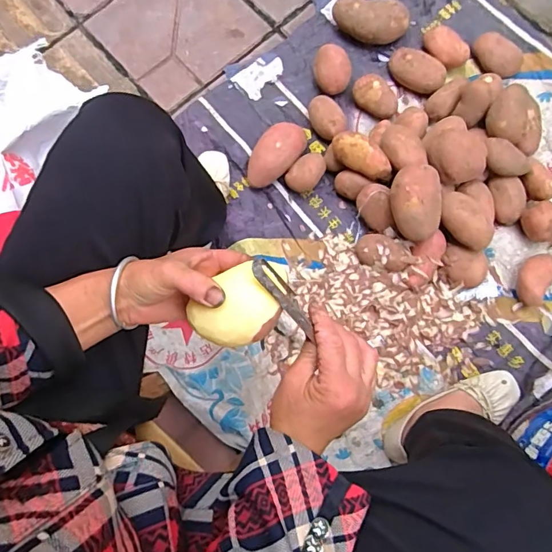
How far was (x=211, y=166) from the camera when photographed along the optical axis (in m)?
0.867

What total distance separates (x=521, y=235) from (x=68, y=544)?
84.7 centimetres

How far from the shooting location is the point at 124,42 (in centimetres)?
94.9

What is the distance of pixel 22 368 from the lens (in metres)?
0.377

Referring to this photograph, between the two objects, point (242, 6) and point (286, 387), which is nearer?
point (286, 387)

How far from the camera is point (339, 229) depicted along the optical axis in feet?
2.816

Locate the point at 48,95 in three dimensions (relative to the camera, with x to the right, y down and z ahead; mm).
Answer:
(-413, -327, 817)

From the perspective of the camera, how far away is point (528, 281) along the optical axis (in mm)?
776

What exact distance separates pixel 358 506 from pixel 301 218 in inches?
22.90

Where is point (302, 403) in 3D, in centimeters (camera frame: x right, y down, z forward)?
(2.2, 10.7, 37.8)

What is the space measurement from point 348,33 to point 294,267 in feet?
1.587

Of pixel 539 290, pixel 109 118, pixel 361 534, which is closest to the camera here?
pixel 361 534

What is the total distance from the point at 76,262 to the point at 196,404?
380 mm

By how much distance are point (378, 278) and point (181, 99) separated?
537mm

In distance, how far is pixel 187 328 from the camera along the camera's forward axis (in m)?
0.816

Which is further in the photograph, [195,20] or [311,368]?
[195,20]

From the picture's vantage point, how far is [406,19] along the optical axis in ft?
2.852

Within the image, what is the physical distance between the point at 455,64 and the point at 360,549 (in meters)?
0.871

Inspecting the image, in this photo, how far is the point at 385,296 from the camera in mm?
808

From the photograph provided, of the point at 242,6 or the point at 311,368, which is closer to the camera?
the point at 311,368

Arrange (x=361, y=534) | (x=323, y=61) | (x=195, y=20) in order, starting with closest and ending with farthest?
(x=361, y=534)
(x=323, y=61)
(x=195, y=20)

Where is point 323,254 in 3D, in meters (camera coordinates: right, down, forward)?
(0.088, -0.040, 0.844)

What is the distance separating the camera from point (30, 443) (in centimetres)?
25.1
